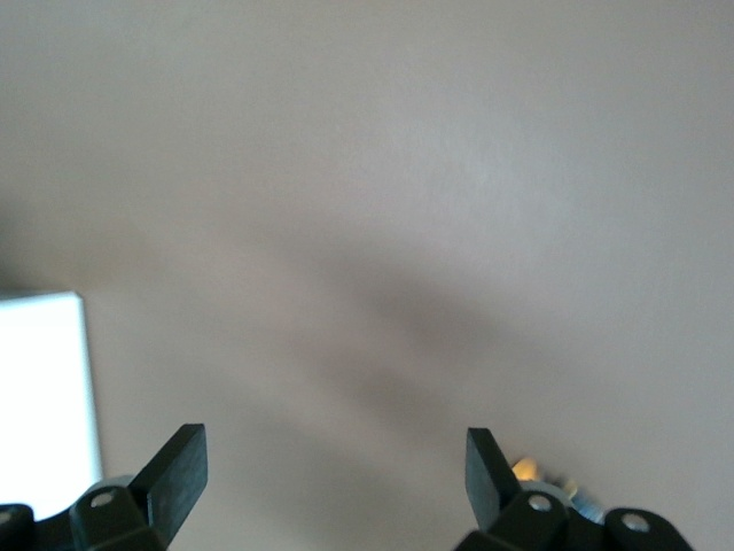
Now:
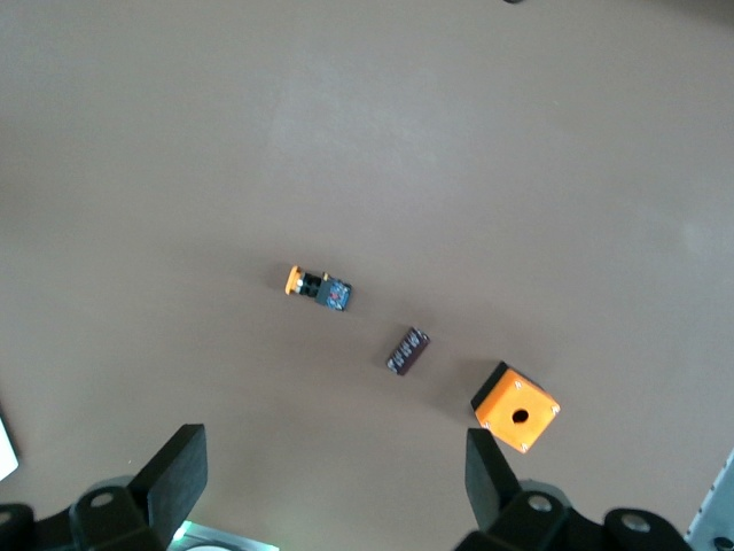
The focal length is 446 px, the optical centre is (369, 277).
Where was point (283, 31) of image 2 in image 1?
[598, 143]
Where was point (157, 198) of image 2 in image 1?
[357, 323]
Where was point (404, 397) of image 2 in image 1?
out of view
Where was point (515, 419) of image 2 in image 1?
out of view
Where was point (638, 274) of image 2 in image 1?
out of view
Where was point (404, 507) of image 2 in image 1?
out of view
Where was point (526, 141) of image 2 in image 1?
out of view
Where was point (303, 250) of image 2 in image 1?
[538, 441]
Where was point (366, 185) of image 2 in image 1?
[660, 378]
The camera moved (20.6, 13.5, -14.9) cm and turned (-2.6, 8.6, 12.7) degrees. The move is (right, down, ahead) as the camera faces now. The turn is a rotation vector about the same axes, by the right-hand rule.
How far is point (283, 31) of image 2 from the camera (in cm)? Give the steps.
Match in image 1: (598, 143)
Lens distortion: small
With the camera's turn undone = (598, 143) rotated by (2.6, -8.6, -12.7) degrees = (488, 91)
Shift in x = 488 - 283 = 205 px
Pixels from centre = 488 - 369 = 119 px
Depth = (focal length · move right - pixels from centre · move ahead) / shift = (446 · 20.6 - 119 · (-14.9)) / 205 = (9187.6 - (-1773.1)) / 205 = 10960.7 / 205 = 53.5 cm
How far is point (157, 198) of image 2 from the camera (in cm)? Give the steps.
Match in image 1: (357, 323)
Lens distortion: small
With the camera's turn undone = (357, 323) rotated by (2.6, -8.6, -12.7) degrees = (298, 312)
Shift in x = 298 - 157 = 141 px
Pixels from centre = 298 - 369 = -71 px
Depth = (focal length · move right - pixels from centre · move ahead) / shift = (446 · 20.6 - (-71) · (-14.9)) / 141 = (9187.6 - 1057.9) / 141 = 8129.7 / 141 = 57.7 cm
